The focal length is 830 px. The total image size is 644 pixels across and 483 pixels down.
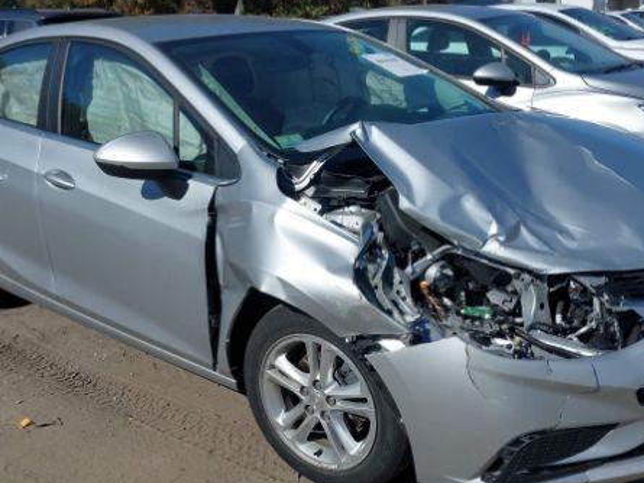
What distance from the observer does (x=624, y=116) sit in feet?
20.7

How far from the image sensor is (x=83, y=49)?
4040 millimetres

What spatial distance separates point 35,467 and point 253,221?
55.7 inches

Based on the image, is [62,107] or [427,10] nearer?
[62,107]

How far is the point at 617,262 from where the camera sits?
270 cm

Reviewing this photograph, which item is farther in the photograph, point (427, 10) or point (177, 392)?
point (427, 10)

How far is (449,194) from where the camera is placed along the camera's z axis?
2.93 m

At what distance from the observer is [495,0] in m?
25.4

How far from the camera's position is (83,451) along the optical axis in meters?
3.53

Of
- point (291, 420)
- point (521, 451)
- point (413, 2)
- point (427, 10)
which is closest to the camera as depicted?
point (521, 451)

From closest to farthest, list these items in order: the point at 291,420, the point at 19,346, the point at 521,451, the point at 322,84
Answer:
the point at 521,451 < the point at 291,420 < the point at 322,84 < the point at 19,346

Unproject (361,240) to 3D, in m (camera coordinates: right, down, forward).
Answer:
(0.13, 0.00, 2.87)

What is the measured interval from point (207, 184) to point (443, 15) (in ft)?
15.4

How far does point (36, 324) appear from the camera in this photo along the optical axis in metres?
4.88

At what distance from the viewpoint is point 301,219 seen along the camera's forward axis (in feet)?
9.90

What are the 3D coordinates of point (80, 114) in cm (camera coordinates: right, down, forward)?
(-115, -60, 397)

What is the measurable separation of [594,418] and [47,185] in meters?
2.67

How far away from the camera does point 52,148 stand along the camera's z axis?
397 cm

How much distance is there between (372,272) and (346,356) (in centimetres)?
32

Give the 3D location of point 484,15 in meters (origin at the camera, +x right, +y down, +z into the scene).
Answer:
(1.45, -2.02, 7.48)

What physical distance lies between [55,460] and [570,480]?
82.7 inches

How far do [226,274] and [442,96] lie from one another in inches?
65.7

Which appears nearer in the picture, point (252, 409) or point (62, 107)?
point (252, 409)
